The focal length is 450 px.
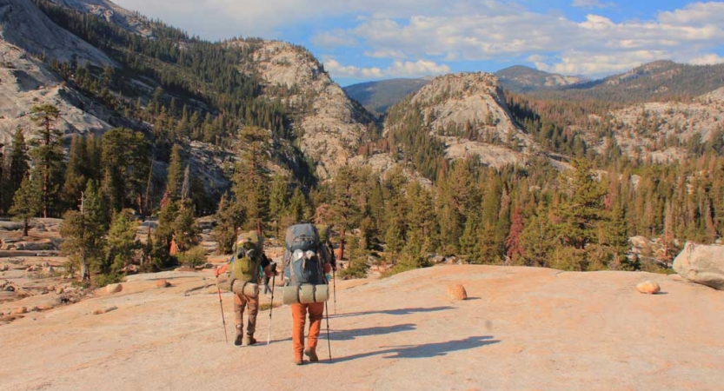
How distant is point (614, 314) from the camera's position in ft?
39.9

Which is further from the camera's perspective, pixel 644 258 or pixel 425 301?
pixel 644 258

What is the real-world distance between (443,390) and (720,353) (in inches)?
241

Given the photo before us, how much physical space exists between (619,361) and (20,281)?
2994 centimetres

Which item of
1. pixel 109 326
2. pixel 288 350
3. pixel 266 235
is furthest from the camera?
pixel 266 235

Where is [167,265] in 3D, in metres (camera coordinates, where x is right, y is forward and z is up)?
(-15.12, 35.19, -5.43)

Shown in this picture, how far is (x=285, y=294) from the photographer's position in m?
7.79

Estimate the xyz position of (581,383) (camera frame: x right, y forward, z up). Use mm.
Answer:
(3400, 7035, -2921)

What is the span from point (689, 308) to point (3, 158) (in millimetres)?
79682

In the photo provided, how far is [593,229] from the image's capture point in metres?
39.0

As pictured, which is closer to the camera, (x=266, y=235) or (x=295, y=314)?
(x=295, y=314)

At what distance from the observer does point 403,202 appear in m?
63.9

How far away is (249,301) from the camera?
9.30m

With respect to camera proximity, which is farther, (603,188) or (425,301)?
(603,188)

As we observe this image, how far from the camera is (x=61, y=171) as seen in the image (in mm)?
60344

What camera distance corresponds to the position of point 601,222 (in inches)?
1571

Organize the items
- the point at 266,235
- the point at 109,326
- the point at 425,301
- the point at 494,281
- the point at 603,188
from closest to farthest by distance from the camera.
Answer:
the point at 109,326 → the point at 425,301 → the point at 494,281 → the point at 603,188 → the point at 266,235

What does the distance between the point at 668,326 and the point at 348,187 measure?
137 ft

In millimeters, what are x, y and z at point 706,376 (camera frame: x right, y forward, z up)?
(5571, 7336, -2933)

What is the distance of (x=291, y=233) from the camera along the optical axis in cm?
830

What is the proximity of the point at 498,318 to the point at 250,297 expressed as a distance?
6.46m

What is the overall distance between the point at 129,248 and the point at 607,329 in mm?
30299

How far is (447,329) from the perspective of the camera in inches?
419
